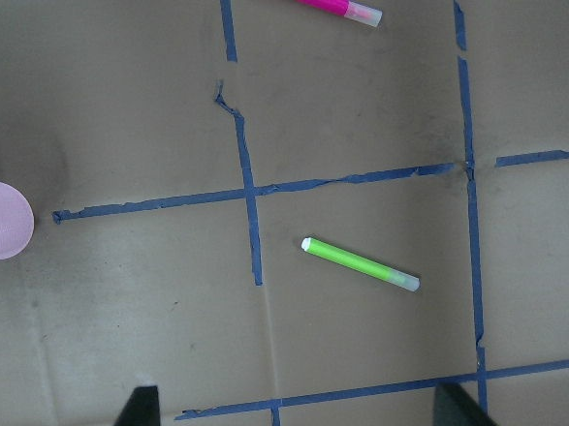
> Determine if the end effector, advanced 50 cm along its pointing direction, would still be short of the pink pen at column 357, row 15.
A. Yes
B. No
B
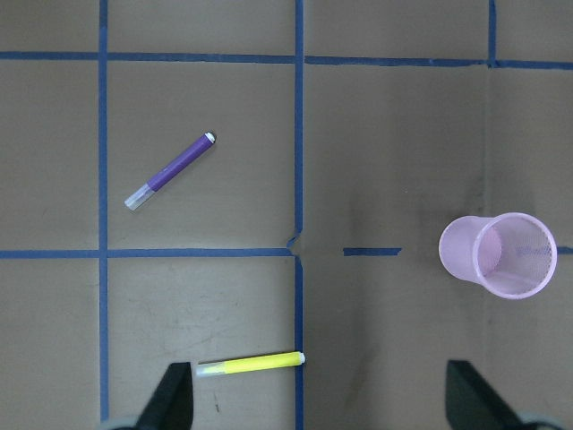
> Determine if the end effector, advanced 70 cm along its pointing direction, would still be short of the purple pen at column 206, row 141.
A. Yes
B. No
B
